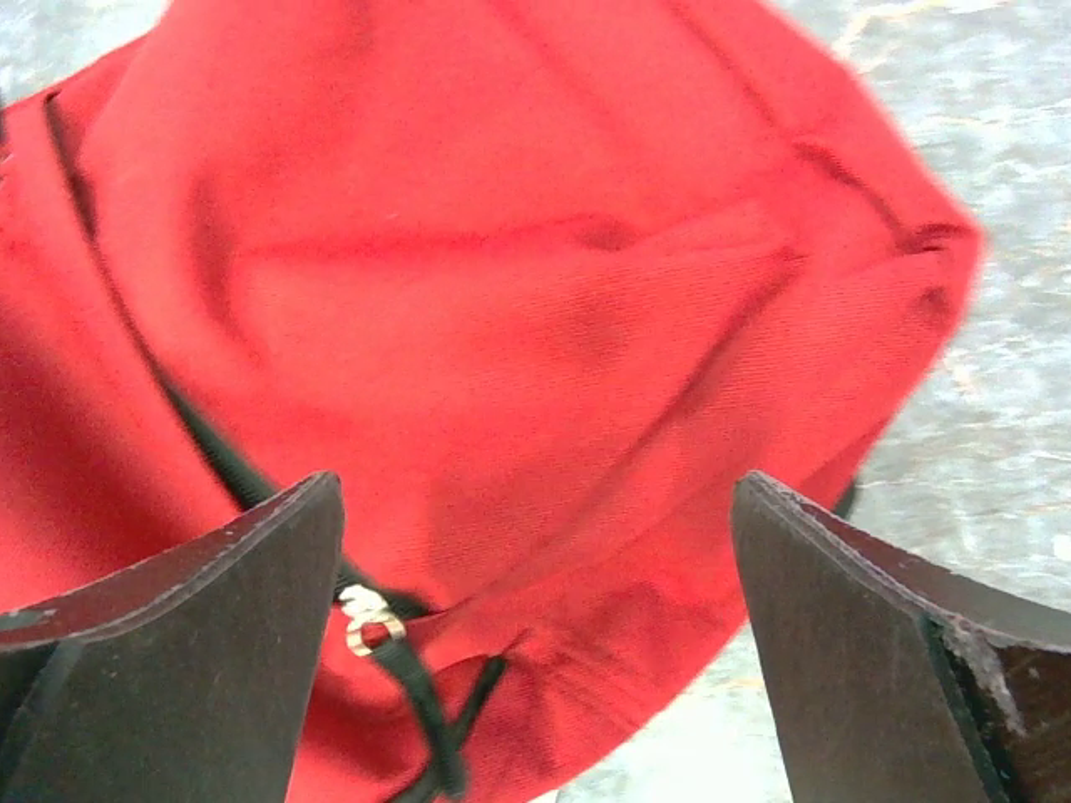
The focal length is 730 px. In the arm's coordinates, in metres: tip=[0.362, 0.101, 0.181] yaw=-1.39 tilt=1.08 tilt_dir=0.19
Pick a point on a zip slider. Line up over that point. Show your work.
Zip slider: at (363, 603)
Where the gripper would land: (543, 501)
Offset right in the image ≈ -0.049 m
Offset up in the image ≈ -0.028 m
Image right, in the arm's axes = (cos(yaw), sin(yaw)) = (cos(-1.39), sin(-1.39)) = (0.180, -0.984)
Image up, in the arm's axes = (-sin(yaw), cos(yaw)) = (0.984, 0.180)
Move = offset right × image right + offset up × image up = -0.049 × (0.180, -0.984) + (-0.028) × (0.984, 0.180) = (-0.036, 0.043) m
Goal = tip + move = (0.362, 0.101) + (-0.036, 0.043) = (0.326, 0.144) m
Distance to move = √((-0.036)² + 0.043²) = 0.056 m
Already lined up (within 0.02 m)? 0.056 ≥ 0.02, so no
